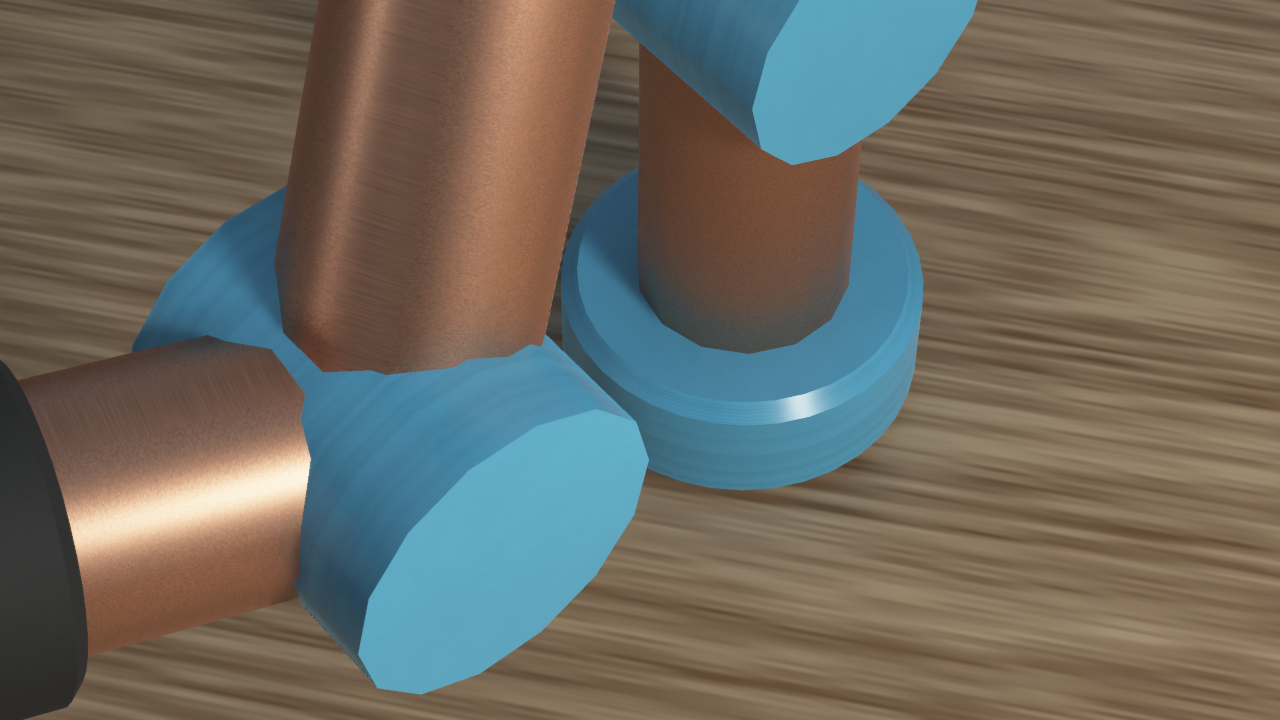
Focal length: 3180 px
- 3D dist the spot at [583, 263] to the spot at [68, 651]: 258 mm
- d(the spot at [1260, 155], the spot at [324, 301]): 364 mm
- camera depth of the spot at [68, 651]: 556 mm
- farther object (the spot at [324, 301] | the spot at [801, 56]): The spot at [801, 56]
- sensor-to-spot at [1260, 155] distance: 857 mm
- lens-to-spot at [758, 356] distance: 770 mm
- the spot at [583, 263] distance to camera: 787 mm
